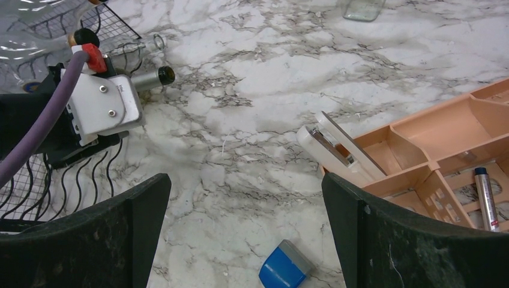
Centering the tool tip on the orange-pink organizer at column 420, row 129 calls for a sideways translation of eighteen centimetres to the right.
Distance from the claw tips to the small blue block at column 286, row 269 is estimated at seventeen centimetres.
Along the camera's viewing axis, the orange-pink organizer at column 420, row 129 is twenty-seven centimetres out.
